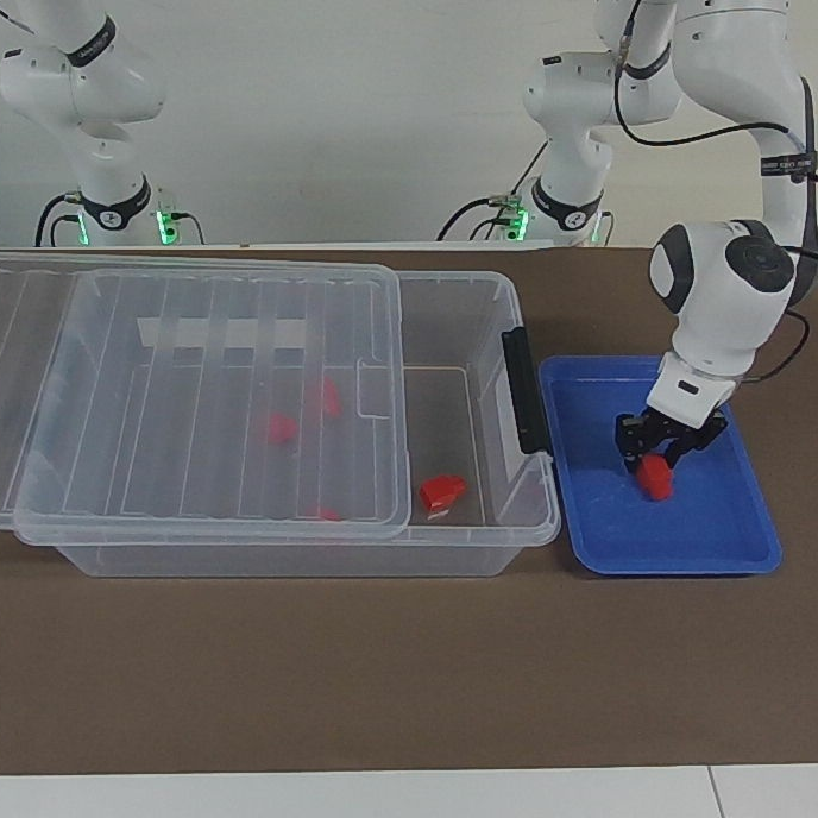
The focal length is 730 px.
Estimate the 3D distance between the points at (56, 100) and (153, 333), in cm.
45.7
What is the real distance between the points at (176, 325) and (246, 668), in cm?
42.2
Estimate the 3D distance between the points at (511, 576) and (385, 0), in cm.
122.5
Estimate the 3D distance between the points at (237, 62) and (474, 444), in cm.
108.6
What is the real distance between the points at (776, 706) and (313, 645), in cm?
53.3
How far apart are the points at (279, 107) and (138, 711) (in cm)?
136.8
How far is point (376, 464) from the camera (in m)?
0.806
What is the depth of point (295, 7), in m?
1.531
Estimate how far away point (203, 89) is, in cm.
167.5
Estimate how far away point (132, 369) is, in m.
0.870
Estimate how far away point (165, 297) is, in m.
0.940
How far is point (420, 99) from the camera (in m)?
1.716
